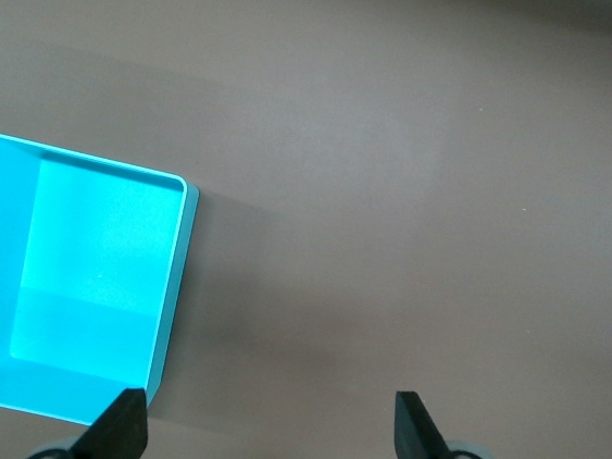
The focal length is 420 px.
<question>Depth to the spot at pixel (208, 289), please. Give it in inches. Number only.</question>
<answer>23.4</answer>
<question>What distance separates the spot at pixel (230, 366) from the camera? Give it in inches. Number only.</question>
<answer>23.8</answer>
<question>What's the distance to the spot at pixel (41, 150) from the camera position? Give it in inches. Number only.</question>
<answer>22.1</answer>
